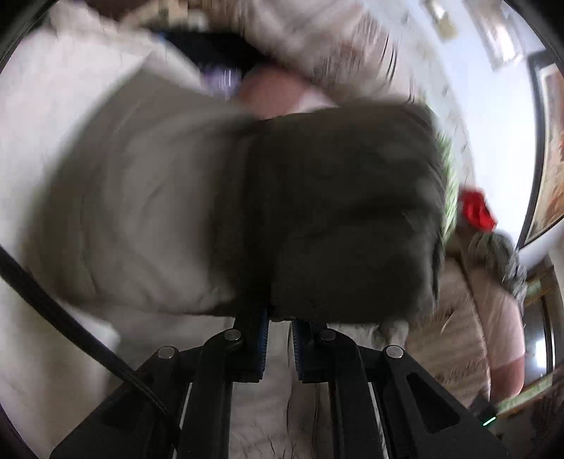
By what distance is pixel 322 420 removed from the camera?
0.22 meters

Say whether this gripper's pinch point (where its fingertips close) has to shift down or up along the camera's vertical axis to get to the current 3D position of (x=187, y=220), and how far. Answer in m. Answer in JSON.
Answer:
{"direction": "up", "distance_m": 0.044}

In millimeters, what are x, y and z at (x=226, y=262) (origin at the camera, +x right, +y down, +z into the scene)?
(-29, 14, 111)

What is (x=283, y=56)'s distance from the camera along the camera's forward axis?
316 millimetres

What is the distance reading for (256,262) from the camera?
110mm

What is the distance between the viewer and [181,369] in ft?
0.20

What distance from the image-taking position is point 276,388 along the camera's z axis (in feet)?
0.66

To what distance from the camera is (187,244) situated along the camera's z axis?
0.11 metres

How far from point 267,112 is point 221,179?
33.7cm

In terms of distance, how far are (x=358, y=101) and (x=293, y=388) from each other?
20.46 inches

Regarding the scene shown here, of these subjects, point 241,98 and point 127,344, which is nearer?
point 127,344

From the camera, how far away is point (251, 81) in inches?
14.58

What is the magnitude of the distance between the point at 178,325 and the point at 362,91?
48.6 cm

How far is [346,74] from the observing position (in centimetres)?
32.3

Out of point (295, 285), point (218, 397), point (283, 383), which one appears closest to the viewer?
point (218, 397)

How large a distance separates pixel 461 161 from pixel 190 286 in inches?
44.81

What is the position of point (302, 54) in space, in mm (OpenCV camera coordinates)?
(41, -341, 299)

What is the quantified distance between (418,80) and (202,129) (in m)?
0.66

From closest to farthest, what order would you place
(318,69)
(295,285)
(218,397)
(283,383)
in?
(218,397), (295,285), (283,383), (318,69)

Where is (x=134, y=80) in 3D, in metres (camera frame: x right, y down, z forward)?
(-0.177, -0.189, 0.165)

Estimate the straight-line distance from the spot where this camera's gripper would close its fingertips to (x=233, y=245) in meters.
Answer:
0.04

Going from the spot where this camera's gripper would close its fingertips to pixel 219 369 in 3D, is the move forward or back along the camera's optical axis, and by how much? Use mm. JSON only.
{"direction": "back", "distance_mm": 74}

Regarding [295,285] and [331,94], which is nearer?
[295,285]

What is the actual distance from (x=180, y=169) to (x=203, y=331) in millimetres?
125

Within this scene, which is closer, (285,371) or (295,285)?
(295,285)

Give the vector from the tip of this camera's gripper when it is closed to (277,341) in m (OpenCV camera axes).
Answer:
(-0.004, 0.089, 0.106)

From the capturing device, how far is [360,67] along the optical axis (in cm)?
30.6
